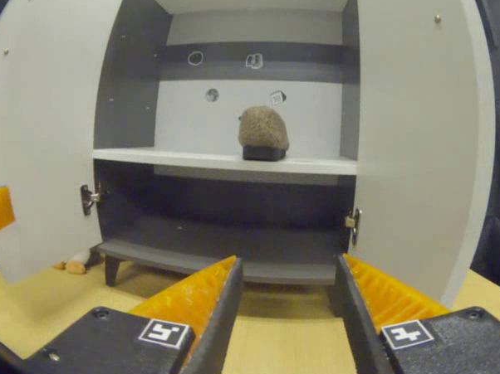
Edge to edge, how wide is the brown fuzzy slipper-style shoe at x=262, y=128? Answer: 0.069 metres
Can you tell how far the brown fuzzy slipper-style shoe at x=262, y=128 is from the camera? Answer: 0.363 metres
